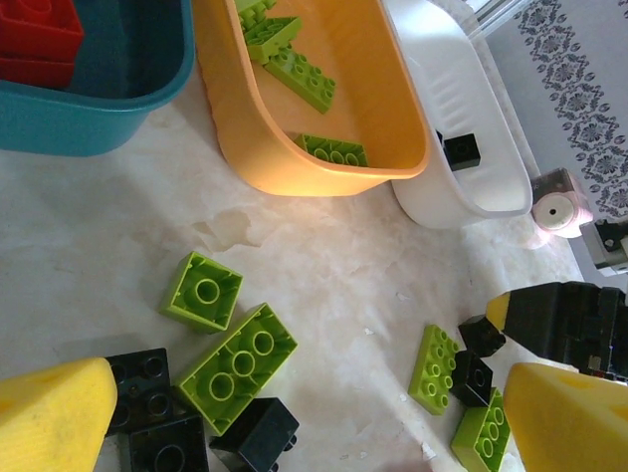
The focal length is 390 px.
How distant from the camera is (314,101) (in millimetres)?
327

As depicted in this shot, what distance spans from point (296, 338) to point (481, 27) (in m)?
0.782

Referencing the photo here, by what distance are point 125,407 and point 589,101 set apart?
79.0 centimetres

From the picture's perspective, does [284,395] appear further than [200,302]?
Yes

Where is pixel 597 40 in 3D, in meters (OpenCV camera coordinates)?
(0.465, -0.321, 0.648)

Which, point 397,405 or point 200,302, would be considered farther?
point 397,405

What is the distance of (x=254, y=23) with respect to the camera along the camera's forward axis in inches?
11.97

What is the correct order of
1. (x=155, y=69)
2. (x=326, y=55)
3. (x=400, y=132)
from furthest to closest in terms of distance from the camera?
(x=326, y=55), (x=400, y=132), (x=155, y=69)

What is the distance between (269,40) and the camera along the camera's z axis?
0.283 meters

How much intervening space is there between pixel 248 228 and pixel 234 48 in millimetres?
107

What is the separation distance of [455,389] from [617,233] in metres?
0.178

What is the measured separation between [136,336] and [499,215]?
0.297 metres

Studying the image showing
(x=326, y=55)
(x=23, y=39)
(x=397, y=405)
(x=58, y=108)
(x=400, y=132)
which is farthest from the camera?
(x=326, y=55)

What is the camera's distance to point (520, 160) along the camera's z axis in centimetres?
41.5

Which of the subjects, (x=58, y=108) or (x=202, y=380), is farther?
(x=202, y=380)

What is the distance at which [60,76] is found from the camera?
19.4 centimetres

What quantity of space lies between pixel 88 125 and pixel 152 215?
6.4 centimetres

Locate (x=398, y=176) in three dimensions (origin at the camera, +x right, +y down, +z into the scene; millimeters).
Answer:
(57, -40, 265)

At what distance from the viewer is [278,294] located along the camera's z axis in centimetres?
25.2

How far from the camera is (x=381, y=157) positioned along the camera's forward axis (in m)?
0.332

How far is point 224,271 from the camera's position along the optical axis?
8.22 inches

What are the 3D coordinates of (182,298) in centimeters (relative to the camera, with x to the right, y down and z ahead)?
(-6.6, 3.1, 19.6)

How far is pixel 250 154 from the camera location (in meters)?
0.234
